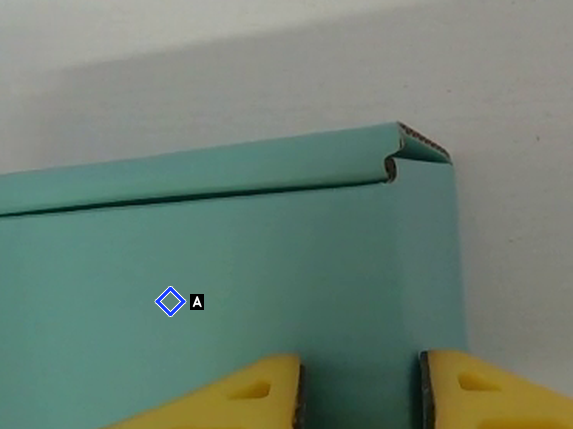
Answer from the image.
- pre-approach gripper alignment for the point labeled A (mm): 31 to the left, 10 up
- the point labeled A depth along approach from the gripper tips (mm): 9
